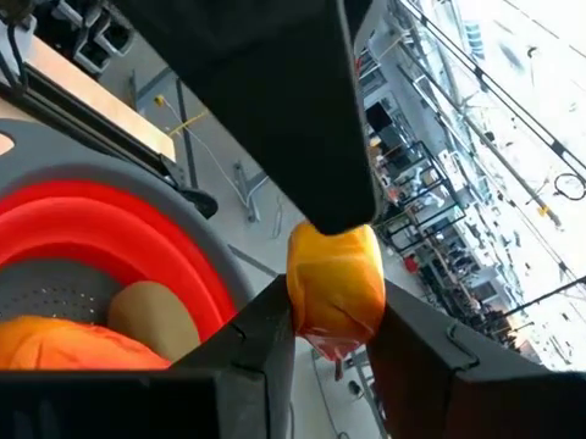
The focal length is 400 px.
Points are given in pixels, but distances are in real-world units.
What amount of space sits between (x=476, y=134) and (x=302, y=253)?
17.851 feet

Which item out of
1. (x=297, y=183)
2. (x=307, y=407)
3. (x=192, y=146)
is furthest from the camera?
(x=192, y=146)

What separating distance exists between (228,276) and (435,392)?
24.5 cm

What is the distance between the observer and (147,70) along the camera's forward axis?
2.920 m

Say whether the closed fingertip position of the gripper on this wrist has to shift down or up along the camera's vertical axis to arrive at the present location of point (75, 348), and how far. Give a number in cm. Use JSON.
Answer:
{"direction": "down", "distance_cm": 4.0}

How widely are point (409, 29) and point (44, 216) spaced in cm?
581.8

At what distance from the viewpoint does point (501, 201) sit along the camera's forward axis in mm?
4724

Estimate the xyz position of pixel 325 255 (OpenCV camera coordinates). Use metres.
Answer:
(0.007, 0.008, 0.085)

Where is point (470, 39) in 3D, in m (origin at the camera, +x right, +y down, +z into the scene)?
(2.139, -2.171, 4.742)

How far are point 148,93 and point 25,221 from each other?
260.5cm

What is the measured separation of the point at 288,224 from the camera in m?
3.885

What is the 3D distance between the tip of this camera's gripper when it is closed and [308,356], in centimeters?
285.0

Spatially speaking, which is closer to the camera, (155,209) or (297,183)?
(297,183)

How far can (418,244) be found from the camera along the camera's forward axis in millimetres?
5311

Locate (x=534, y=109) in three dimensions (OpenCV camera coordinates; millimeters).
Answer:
(2612, -1198, 4267)

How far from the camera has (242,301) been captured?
292mm

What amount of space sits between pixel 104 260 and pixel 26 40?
1.512 feet

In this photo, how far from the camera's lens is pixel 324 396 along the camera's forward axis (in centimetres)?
268.3

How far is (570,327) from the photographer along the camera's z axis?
12.135 feet

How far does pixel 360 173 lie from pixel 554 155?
489.5 cm

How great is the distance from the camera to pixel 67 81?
59.4 cm

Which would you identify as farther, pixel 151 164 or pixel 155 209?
pixel 151 164

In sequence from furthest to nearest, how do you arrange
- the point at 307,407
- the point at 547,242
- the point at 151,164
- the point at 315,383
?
the point at 547,242 > the point at 315,383 > the point at 307,407 > the point at 151,164

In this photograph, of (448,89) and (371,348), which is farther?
(448,89)

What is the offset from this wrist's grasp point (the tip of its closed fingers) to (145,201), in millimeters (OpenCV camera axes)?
(-108, -31, 155)

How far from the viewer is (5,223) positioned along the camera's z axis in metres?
0.188

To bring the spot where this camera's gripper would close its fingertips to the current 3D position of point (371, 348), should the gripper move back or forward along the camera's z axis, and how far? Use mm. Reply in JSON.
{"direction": "back", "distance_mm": 17}
